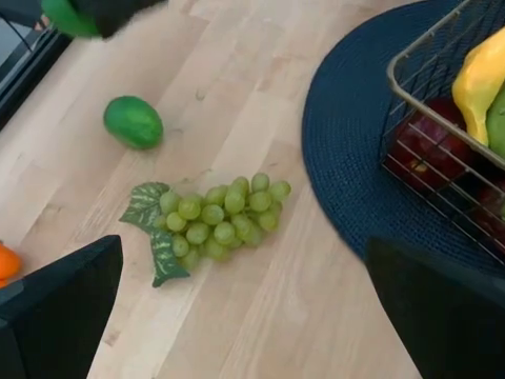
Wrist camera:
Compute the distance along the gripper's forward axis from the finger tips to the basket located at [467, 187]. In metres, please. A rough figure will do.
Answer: 0.17 m ahead.
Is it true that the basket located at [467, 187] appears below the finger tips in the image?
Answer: No.
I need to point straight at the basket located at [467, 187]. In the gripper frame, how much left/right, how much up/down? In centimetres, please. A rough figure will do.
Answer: Go 20 cm right and 4 cm down.
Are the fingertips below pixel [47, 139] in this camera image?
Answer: Yes.
